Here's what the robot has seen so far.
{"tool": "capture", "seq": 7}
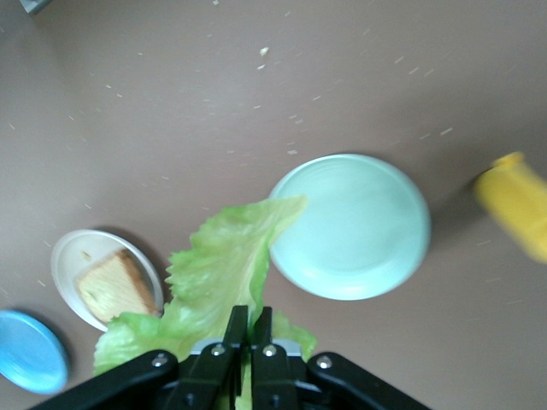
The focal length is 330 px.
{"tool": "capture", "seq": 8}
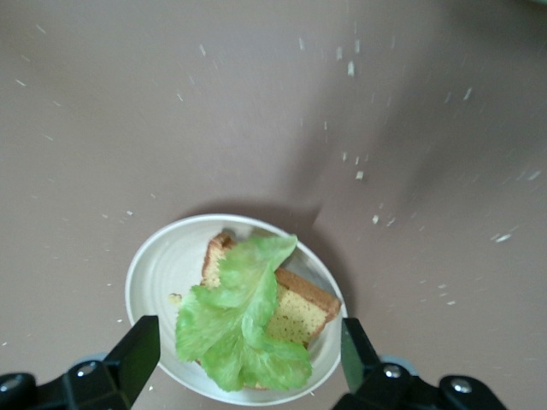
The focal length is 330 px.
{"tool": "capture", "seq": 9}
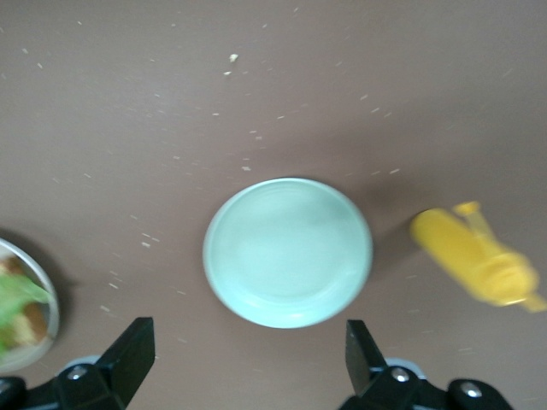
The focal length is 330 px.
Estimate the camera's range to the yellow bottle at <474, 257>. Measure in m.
The distance from the camera to the yellow bottle at <474, 257> comes out to 0.300 m.
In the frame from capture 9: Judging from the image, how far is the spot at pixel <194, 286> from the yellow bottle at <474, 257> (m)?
The vector from the spot at pixel <194, 286> to the yellow bottle at <474, 257> has a length of 0.329 m.
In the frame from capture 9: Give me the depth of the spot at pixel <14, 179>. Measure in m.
The camera sees the spot at pixel <14, 179> at a depth of 0.397 m.
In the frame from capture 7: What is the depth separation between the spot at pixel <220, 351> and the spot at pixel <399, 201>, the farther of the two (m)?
How much farther the spot at pixel <399, 201> is than the spot at pixel <220, 351> from the camera: 0.283 m.
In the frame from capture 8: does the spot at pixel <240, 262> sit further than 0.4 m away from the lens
No.
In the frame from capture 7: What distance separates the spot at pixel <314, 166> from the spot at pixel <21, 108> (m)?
The 3D distance between the spot at pixel <314, 166> and the spot at pixel <21, 108> comes to 0.450 m.
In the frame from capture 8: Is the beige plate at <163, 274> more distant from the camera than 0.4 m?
No.
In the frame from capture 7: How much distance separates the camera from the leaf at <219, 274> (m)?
In camera coordinates, the leaf at <219, 274> has a depth of 0.163 m.
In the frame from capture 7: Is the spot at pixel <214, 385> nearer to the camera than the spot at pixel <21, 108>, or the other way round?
Of the spot at pixel <21, 108> and the spot at pixel <214, 385>, nearest the camera position is the spot at pixel <214, 385>.
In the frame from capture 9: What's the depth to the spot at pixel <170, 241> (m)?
Seen from the camera, the spot at pixel <170, 241> lies at a depth of 0.423 m.
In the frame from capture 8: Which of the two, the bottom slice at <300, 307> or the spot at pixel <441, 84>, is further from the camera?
Comparing how far the bottom slice at <300, 307> and the spot at pixel <441, 84> are from the camera, the farther is the bottom slice at <300, 307>.
